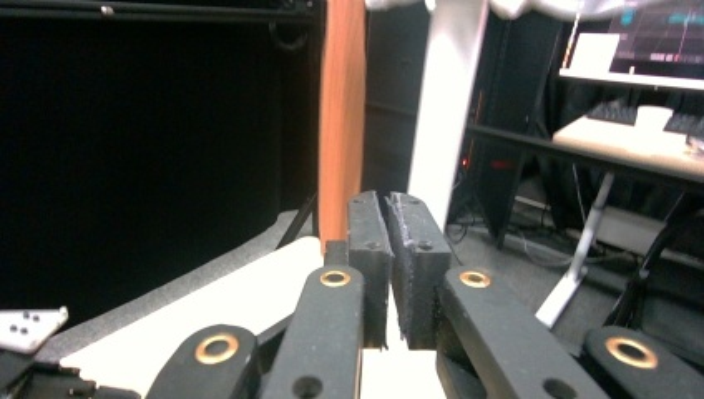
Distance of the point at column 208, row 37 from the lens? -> approximately 116.3 centimeters
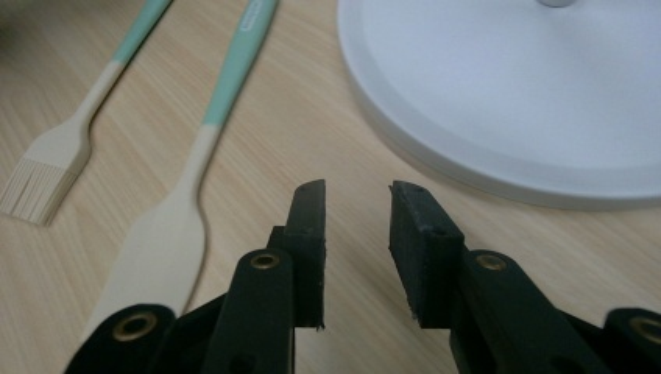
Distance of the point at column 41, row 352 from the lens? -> approximately 14.1 centimeters
